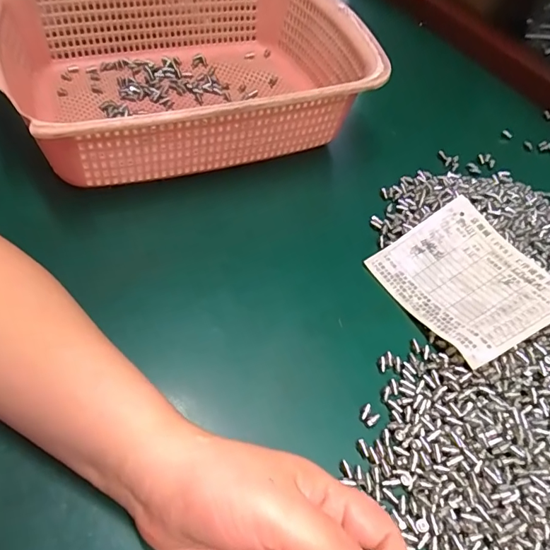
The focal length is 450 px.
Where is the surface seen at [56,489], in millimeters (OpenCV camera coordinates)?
(-114, 112, 223)

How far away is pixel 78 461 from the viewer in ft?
0.662

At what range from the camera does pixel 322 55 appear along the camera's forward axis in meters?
0.434

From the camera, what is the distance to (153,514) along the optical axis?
0.182 metres

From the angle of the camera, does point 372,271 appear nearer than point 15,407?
No

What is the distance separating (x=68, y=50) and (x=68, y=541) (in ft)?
1.451

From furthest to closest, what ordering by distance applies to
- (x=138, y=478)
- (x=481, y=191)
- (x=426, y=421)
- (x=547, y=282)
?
(x=481, y=191) → (x=547, y=282) → (x=426, y=421) → (x=138, y=478)

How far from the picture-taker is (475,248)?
33.2 cm

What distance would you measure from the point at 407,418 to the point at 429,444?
0.018 metres

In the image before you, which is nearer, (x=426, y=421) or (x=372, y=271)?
(x=426, y=421)

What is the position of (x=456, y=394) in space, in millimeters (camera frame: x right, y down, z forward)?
(109, 73, 276)

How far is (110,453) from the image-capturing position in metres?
0.189

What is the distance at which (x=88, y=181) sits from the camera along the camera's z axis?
337 mm

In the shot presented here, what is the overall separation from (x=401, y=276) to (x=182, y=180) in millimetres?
189

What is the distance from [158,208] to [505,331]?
0.868ft

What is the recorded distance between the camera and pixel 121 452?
18.9 cm

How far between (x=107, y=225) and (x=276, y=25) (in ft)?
0.904

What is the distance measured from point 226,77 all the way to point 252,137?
0.154 meters

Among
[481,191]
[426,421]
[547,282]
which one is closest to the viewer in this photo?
[426,421]

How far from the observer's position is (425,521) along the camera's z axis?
0.230 meters

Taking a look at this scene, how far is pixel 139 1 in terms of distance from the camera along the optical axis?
0.433 m

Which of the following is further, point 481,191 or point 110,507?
point 481,191

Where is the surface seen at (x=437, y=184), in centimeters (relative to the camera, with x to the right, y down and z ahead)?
(13.6, -7.6, 39.5)
